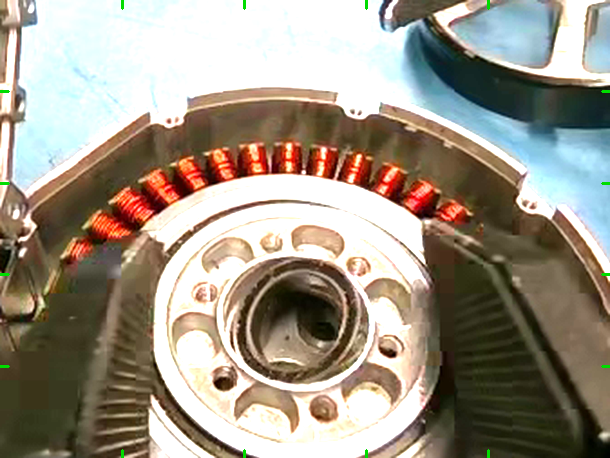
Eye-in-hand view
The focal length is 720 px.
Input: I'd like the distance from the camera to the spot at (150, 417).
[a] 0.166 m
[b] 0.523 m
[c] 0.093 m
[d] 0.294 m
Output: [c]
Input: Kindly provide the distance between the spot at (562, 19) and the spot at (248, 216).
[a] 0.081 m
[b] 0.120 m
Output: [b]
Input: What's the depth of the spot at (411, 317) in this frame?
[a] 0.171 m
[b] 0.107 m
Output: [b]
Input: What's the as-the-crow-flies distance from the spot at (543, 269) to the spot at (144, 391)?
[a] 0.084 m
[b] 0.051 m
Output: [b]
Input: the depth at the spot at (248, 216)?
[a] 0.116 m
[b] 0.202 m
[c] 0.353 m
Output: [a]
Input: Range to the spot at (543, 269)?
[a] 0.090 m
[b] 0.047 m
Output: [a]
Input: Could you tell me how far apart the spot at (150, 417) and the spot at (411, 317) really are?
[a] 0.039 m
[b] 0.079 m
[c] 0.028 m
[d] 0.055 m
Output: [a]
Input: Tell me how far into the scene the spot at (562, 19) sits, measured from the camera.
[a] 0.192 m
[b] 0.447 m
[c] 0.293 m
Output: [a]
